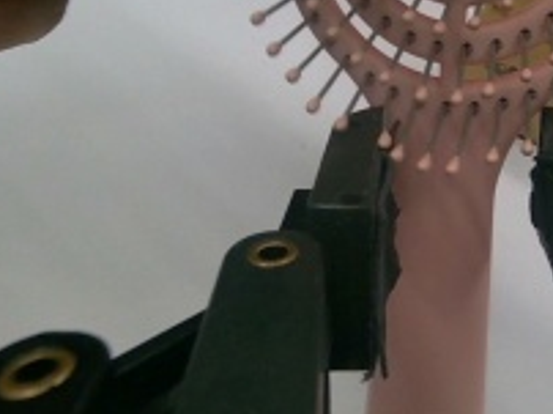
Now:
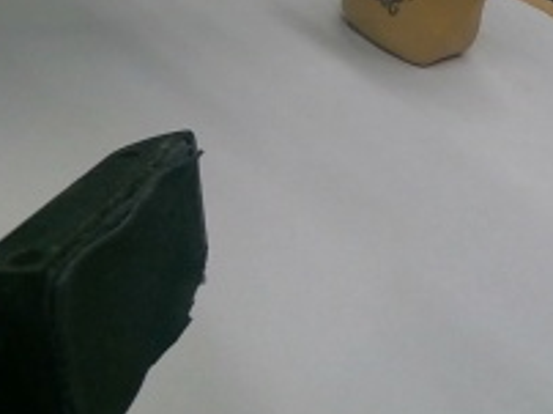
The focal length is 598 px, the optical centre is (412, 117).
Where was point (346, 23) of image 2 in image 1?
hidden
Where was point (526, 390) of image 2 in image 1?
out of view
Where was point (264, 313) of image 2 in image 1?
out of view
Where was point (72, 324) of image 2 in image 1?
on the gripper
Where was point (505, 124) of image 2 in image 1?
out of view
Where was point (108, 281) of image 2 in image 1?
on the gripper
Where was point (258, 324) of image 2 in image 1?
out of view
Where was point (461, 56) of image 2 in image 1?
out of view
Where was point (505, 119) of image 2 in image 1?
out of view
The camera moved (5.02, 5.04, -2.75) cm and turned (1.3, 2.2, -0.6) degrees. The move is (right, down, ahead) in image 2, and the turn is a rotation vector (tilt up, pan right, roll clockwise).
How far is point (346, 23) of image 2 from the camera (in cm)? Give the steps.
Same point in image 1: hidden, so can't triangulate
Depth by eye ≈ 36.9 cm
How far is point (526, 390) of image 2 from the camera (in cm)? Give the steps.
Same point in image 1: out of view, so can't triangulate
Depth by eye ≈ 18.3 cm
